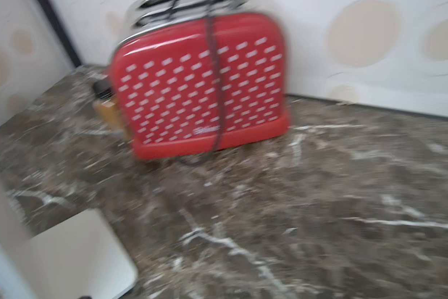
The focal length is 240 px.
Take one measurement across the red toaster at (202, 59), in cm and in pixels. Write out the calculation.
Actual span ≈ 31.7 cm
Edge pixels: (93, 85), (286, 40)
Apparent span = √((286 - 93)² + (85 - 40)²) = 198 px
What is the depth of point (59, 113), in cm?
58.9
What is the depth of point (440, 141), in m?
0.364
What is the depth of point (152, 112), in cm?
36.3
